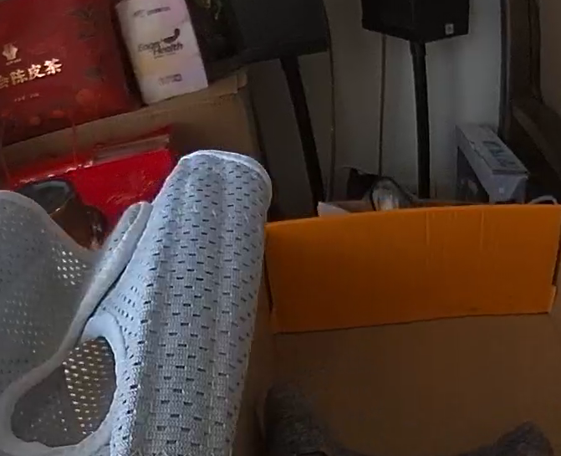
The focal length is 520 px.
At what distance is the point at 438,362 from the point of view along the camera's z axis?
13.73 inches

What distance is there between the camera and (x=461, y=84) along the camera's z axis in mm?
1022

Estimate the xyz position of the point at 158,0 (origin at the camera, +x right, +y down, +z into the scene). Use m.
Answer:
(-0.144, -0.317, 0.643)

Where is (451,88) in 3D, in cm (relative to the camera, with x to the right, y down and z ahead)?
(36.7, -30.7, 103.0)

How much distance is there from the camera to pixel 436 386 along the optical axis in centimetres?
33.1

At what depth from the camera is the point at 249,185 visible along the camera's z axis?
0.178m

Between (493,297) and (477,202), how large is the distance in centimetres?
61.7

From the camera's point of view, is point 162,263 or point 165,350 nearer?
point 165,350

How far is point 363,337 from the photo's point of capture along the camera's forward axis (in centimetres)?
37.6

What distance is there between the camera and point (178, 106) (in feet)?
2.194

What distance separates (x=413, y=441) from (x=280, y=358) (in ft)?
0.381

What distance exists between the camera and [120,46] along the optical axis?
25.73 inches

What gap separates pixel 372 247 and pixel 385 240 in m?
0.011

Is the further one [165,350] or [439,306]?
[439,306]

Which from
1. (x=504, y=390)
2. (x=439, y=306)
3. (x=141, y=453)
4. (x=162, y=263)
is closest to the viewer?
(x=141, y=453)

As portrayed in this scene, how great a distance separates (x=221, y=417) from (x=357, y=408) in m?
0.229

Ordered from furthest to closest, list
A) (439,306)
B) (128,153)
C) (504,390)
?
(128,153) > (439,306) > (504,390)

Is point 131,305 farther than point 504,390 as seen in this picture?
No

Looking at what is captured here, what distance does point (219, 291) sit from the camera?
5.49 inches

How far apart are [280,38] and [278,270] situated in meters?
0.483

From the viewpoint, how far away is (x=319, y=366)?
13.98 inches

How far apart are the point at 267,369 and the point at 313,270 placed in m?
0.078

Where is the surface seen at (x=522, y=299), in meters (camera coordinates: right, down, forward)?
(0.194, 0.044, 0.376)
